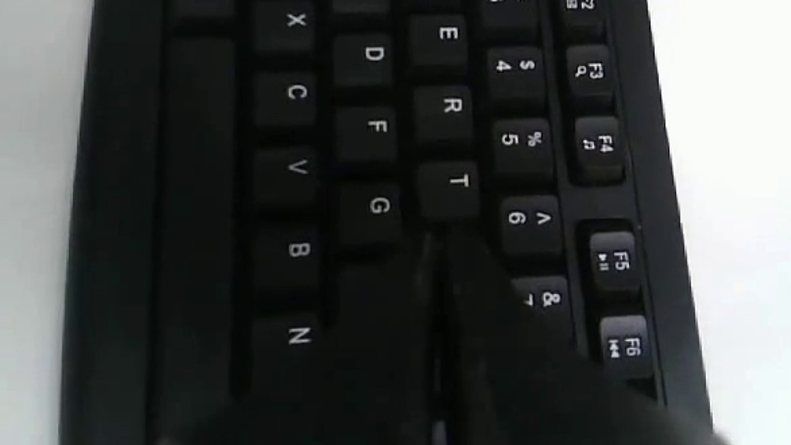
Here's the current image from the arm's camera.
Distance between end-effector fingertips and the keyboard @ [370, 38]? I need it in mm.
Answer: 74 mm.
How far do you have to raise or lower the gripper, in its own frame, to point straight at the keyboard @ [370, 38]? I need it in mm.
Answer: Up by 36 mm.
